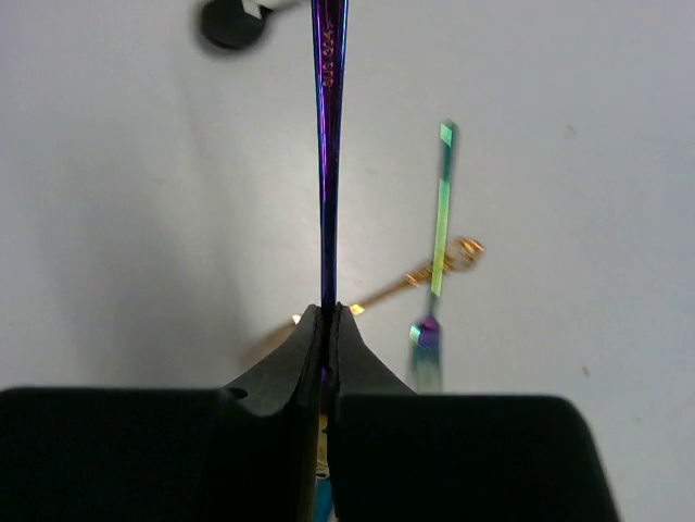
From the lens, the spot at pixel (42, 226) is about 272 millimeters away.
The image puts the gold fork located at (416, 277) at a depth of 329 millimeters.
The camera sees the blurred iridescent fork located at (440, 206) at a depth of 332 millimeters.
